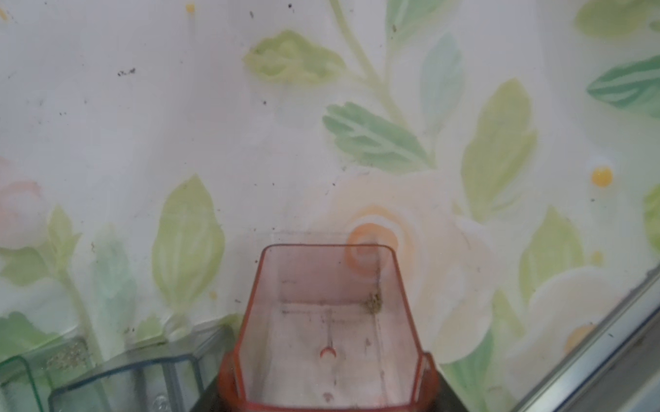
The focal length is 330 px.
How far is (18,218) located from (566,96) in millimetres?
247

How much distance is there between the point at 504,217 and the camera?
139mm

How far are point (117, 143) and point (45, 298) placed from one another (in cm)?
7.3

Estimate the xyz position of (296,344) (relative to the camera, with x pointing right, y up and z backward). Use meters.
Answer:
(-0.015, -0.055, -0.140)

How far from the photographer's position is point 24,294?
146mm

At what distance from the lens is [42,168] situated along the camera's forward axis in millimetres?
146

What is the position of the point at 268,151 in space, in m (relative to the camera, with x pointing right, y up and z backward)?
(-0.027, 0.022, -0.142)

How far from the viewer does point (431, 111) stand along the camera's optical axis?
0.459 ft

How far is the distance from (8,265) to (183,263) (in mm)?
82

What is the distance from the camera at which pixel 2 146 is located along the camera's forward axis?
147mm

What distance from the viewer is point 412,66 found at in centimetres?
14.0

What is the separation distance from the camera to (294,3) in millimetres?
141

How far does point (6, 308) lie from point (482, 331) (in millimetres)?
211

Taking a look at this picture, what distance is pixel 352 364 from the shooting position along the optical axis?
139 mm
